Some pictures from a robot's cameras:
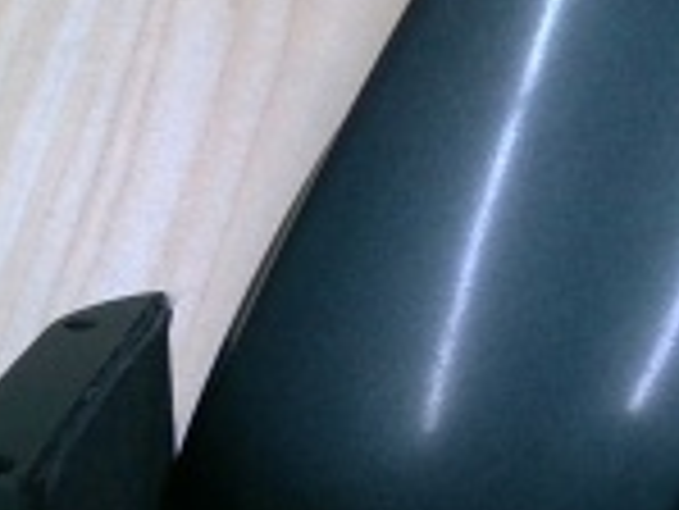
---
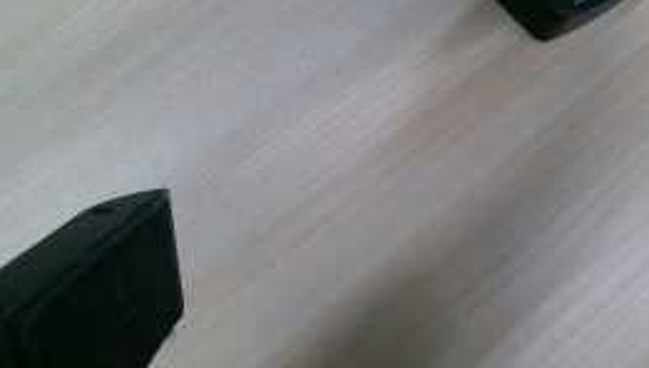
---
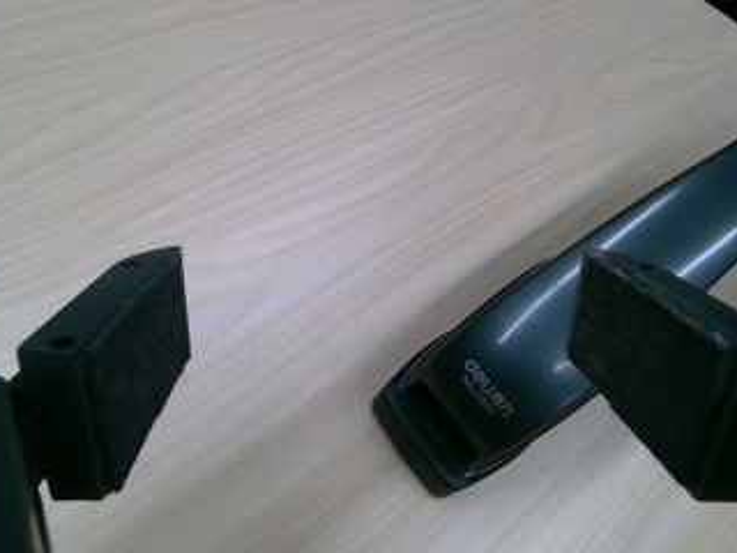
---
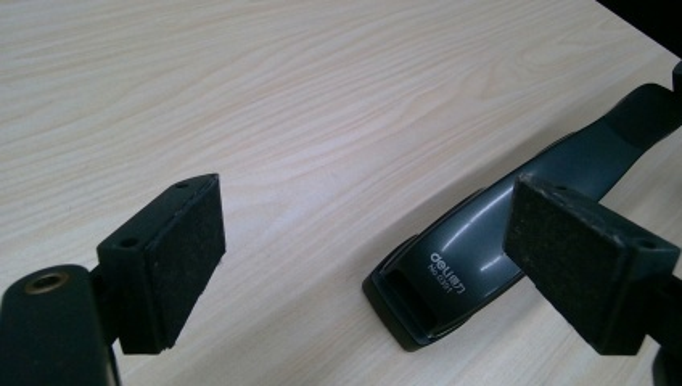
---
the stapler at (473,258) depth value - 16.9 cm
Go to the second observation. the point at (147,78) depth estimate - 17.2 cm
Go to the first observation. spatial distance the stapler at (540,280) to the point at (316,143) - 8.9 cm
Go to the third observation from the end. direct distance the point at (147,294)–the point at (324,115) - 9.4 cm
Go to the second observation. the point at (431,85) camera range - 16.9 cm
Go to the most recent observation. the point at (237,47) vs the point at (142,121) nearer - The point at (142,121)
